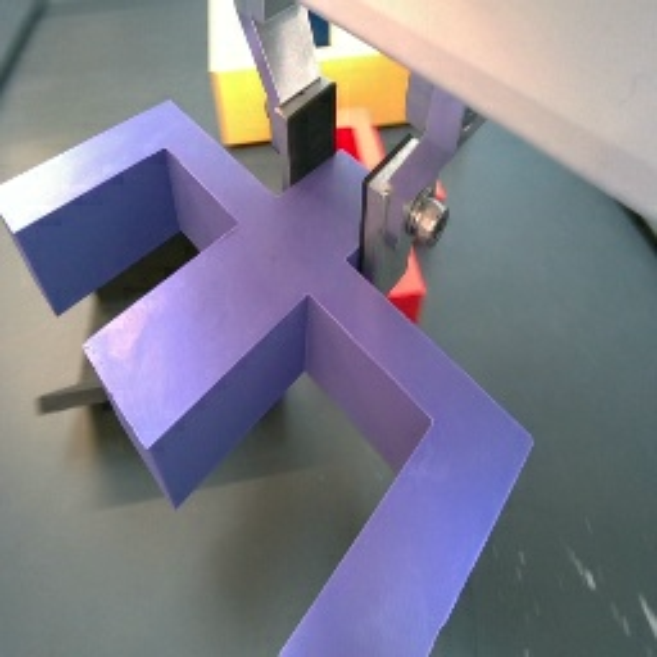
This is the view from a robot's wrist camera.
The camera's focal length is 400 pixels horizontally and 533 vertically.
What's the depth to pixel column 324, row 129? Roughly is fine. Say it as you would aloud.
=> Fourteen centimetres
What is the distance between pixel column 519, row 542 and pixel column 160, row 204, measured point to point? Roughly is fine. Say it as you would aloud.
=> Twenty centimetres
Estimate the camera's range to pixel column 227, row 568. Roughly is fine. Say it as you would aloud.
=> Nineteen centimetres
